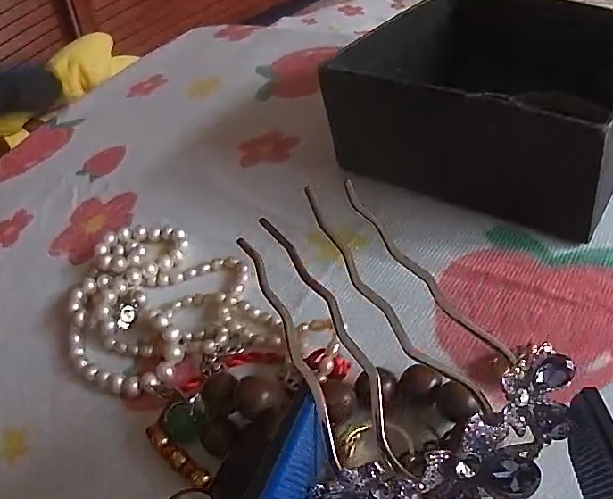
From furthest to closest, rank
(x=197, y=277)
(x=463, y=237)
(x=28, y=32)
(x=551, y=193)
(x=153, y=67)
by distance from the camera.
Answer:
(x=28, y=32) > (x=153, y=67) > (x=197, y=277) > (x=463, y=237) > (x=551, y=193)

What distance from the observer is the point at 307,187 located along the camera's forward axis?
0.265m

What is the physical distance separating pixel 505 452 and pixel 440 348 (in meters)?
0.075

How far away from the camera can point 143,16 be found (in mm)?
963

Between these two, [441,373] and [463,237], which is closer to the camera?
[441,373]

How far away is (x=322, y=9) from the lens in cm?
107.2

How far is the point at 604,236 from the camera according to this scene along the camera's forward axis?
19.9 cm

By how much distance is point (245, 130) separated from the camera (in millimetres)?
320

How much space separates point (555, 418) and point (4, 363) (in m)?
0.233

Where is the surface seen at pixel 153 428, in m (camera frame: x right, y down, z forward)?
(-0.055, 0.060, 0.178)

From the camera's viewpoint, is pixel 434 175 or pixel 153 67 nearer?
pixel 434 175

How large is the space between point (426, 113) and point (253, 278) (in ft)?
0.314

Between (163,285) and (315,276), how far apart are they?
0.070m

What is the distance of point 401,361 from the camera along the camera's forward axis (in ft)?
0.593

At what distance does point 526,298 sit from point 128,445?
15.4cm

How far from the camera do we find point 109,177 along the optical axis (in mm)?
322

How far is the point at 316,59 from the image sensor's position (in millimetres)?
378

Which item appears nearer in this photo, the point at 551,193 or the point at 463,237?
the point at 551,193

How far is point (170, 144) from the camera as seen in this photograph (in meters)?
0.330

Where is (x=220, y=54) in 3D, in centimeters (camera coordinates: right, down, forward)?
(-7.6, -15.7, 42.8)

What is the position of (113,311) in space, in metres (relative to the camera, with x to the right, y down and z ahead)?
(-0.087, 0.026, 0.234)

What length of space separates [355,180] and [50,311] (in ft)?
0.528

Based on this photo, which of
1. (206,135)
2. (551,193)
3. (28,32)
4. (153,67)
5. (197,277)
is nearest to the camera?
(551,193)
